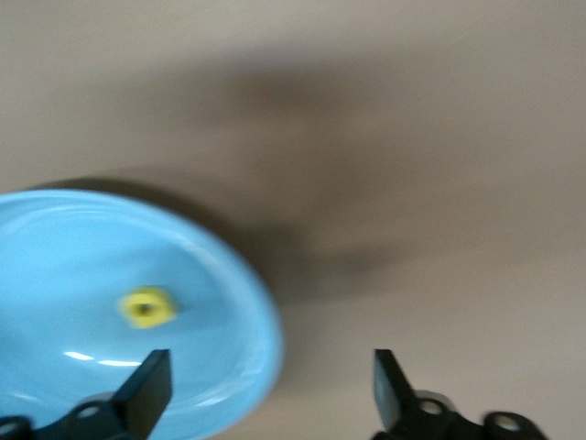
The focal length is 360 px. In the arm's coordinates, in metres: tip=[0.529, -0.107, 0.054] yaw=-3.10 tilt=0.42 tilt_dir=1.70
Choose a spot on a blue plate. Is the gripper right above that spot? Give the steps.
Blue plate: at (78, 249)
Where the gripper would land: (274, 279)
Error right in the picture: about -0.108 m
Error up in the picture: about 0.029 m
Picture right, in the arm's axes = (cos(yaw), sin(yaw)) = (cos(-3.10), sin(-3.10)) = (-0.999, -0.042)
Picture up, in the arm's axes = (-sin(yaw), cos(yaw)) = (0.042, -0.999)
Move = error right * picture right + error up * picture up = -0.108 * (-0.999, -0.042) + 0.029 * (0.042, -0.999) = (0.109, -0.024) m
Goal = tip + move = (0.529, -0.107) + (0.109, -0.024) = (0.638, -0.131) m
Distance to move = sqrt(0.109^2 + (-0.024)^2) = 0.112 m
Lined up (within 0.02 m)? 0.112 >= 0.02, so no
